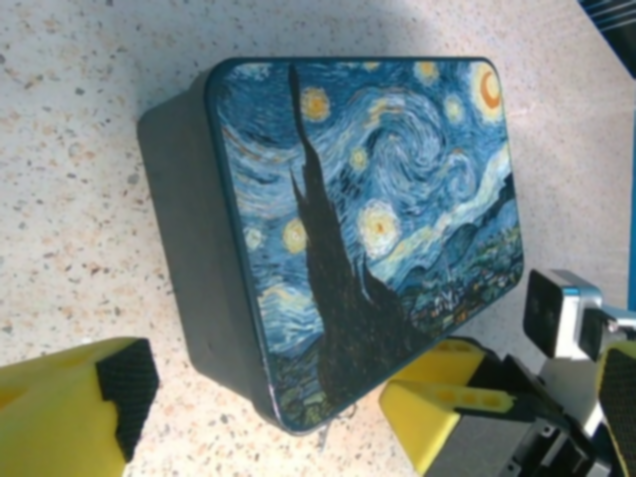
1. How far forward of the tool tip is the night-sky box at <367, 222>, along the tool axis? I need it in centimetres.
8.6 cm
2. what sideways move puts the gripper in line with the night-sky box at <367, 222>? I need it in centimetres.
left by 0.3 cm
